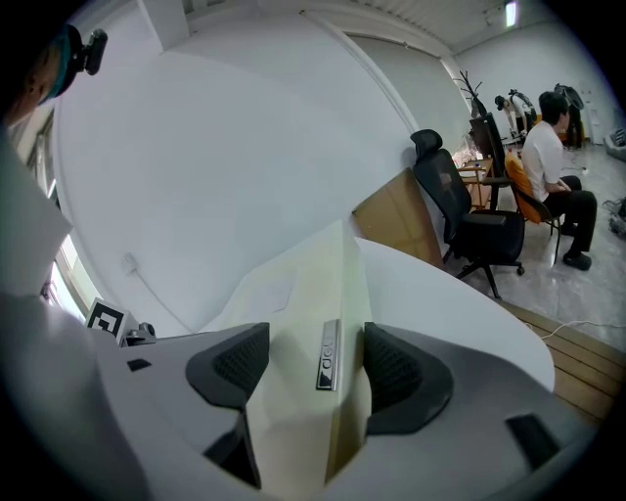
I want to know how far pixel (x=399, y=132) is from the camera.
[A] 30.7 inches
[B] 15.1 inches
A
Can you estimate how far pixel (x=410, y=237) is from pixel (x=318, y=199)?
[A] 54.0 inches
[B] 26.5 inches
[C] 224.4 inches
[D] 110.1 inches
B
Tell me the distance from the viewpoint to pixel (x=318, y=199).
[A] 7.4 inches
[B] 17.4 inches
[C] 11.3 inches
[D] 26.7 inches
D
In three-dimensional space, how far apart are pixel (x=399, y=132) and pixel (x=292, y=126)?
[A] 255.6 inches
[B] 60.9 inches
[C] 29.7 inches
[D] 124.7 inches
C
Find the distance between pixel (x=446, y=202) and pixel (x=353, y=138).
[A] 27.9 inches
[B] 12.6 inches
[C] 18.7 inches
A
